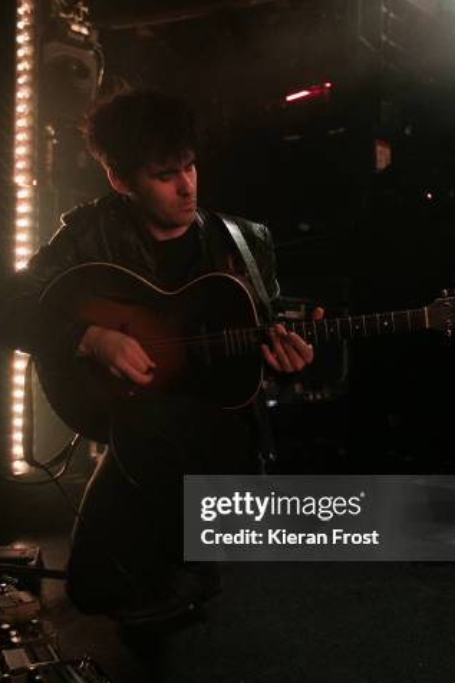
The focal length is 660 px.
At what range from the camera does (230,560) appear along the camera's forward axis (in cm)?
287

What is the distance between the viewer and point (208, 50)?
283 inches

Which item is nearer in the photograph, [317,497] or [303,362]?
[303,362]

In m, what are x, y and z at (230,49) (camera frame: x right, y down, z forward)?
(0.03, -3.12, 7.19)

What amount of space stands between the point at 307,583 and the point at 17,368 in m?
1.98

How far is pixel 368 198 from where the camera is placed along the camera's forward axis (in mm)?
4075

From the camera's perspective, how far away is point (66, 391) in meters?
2.31

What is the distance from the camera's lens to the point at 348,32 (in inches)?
271

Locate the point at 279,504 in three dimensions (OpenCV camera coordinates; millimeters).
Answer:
(284, 897, 3572)

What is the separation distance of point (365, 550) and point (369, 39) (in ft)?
18.6

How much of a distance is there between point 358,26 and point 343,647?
6.57 m

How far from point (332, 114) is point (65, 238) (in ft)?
12.6

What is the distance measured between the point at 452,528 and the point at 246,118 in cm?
426

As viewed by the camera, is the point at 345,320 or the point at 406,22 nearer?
the point at 345,320

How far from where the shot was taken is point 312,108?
5.71 meters

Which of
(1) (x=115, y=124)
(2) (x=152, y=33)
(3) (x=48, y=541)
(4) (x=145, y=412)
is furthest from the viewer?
(2) (x=152, y=33)

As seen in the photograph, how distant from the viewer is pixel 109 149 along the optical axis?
2.61 meters

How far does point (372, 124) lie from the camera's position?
5498mm

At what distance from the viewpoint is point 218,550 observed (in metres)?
2.68

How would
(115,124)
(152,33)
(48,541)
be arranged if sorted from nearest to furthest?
(115,124) < (48,541) < (152,33)

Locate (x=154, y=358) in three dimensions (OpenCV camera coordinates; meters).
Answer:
(-0.25, 0.06, 2.25)

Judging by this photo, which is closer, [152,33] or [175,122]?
[175,122]

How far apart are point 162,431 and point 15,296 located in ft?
2.34
